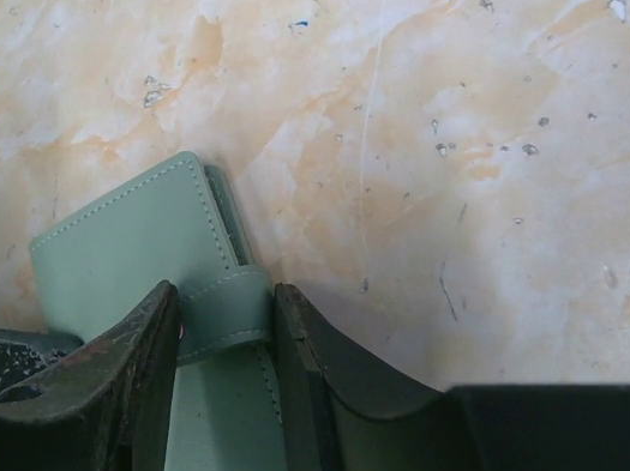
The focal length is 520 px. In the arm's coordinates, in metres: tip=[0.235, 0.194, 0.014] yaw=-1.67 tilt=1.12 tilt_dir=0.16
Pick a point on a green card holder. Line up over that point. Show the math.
Green card holder: pixel (156, 231)
Spot straight below the gripper: (230, 294)
Error right in the image ≈ -0.025 m
Error up in the image ≈ 0.020 m
Image right, in the arm's axes = (cos(yaw), sin(yaw)) = (cos(-1.67), sin(-1.67)) = (-0.099, -0.995)
Image up, in the arm's axes = (-sin(yaw), cos(yaw)) = (0.995, -0.099)
Move = error right × image right + error up × image up = -0.025 × (-0.099, -0.995) + 0.020 × (0.995, -0.099) = (0.022, 0.023) m
Goal = tip + move = (0.235, 0.194) + (0.022, 0.023) = (0.257, 0.217) m
Distance to move = √(0.022² + 0.023²) = 0.032 m
Lined up already (within 0.02 m)? 0.032 ≥ 0.02, so no
